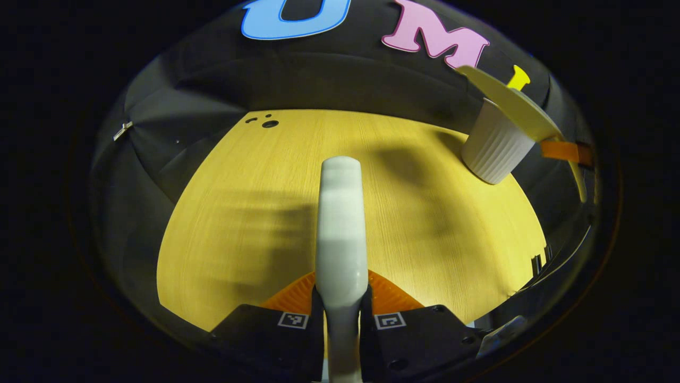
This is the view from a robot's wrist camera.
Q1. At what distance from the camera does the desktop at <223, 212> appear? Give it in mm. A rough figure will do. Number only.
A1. 259

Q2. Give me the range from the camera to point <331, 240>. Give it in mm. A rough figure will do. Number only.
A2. 114

